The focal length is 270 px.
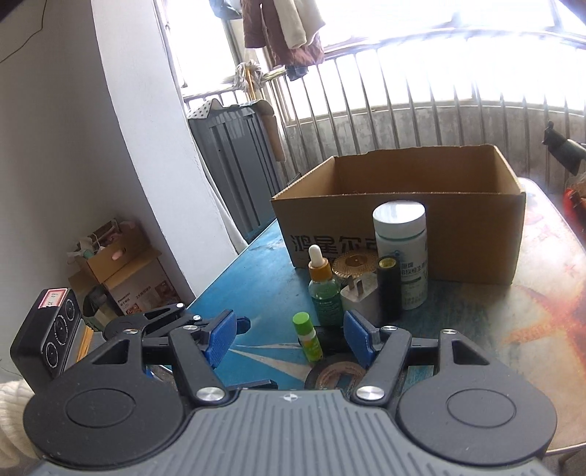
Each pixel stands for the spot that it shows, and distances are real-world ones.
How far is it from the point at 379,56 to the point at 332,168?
4.837 feet

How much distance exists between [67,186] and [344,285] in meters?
1.503

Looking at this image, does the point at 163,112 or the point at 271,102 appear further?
the point at 271,102

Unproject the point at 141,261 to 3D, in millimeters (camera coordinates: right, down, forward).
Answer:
(-643, 56, 1035)

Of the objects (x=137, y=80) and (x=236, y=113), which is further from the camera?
(x=236, y=113)

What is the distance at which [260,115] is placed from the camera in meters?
1.366

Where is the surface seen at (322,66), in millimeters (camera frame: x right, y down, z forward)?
(218, -1305, 1624)

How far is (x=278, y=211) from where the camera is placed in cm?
36.6

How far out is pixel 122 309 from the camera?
1.019 m

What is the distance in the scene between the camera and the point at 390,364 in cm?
6.7

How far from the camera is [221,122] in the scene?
1.186m

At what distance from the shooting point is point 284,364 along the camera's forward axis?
0.269 m

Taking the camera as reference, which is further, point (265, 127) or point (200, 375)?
point (265, 127)

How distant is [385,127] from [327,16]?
0.878 metres

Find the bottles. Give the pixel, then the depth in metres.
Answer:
[401, 256], 0.239 metres

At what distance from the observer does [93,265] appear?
89.6 cm

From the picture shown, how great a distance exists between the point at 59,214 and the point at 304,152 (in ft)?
5.992

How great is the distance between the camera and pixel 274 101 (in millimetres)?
2011
